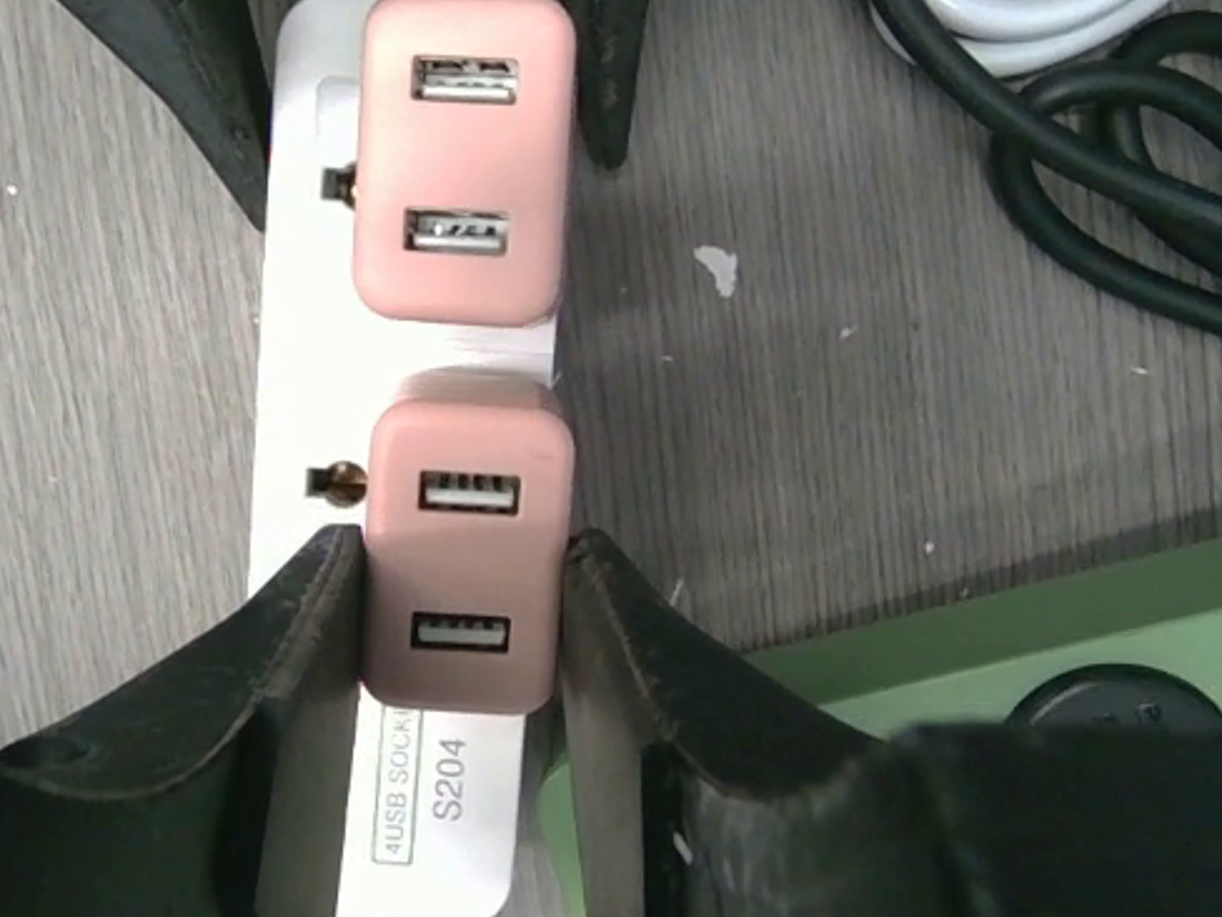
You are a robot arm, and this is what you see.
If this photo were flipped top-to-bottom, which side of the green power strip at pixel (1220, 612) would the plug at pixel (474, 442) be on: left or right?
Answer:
left
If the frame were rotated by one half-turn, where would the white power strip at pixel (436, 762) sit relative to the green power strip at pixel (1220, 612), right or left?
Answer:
right
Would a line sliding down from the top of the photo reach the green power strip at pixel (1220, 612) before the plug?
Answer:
no
